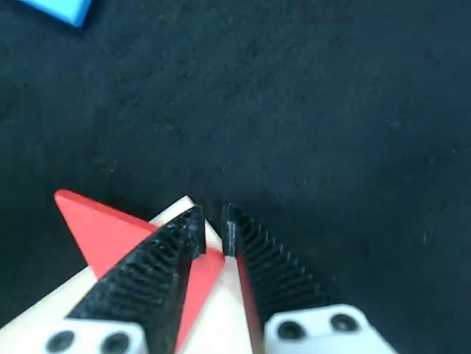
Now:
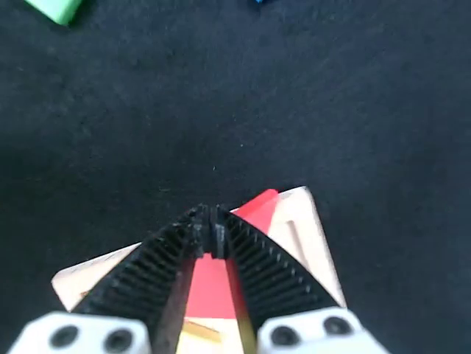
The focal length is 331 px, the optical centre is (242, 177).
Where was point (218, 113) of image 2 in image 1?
[76, 141]
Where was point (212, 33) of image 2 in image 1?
[48, 67]
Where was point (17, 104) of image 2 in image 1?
out of view
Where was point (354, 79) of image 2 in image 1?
[203, 76]
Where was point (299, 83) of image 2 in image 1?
[150, 93]
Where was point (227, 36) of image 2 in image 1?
[63, 66]
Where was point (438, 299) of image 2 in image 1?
[378, 278]
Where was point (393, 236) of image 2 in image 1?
[302, 222]
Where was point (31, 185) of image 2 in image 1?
out of view
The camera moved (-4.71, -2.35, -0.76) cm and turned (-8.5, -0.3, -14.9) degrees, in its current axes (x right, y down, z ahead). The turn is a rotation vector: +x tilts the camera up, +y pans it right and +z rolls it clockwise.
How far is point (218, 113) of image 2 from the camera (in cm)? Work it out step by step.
In image 1: (76, 141)
Lens distortion: small
Corrected for the turn = (76, 141) rotated by (8.5, 0.3, 14.9) degrees = (94, 47)
Shift in x = 94 - 218 = -124 px
Pixels from centre = 94 - 242 = -148 px
Depth = (focal length · move right - pixels from centre · move ahead) / shift = (331 · (-4.71) - (-148) · (-0.76)) / (-124) = (-1559.01 - 112.48) / (-124) = -1671.49 / (-124) = 13.5 cm
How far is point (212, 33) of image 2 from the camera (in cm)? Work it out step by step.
In image 1: (48, 67)
Lens distortion: small
Corrected for the turn = (48, 67) rotated by (8.5, 0.3, 14.9) degrees = (80, -41)
Shift in x = 80 - 212 = -132 px
Pixels from centre = 80 - 242 = -162 px
Depth = (focal length · move right - pixels from centre · move ahead) / shift = (331 · (-4.71) - (-162) · (-0.76)) / (-132) = (-1559.01 - 123.12) / (-132) = -1682.13 / (-132) = 12.7 cm
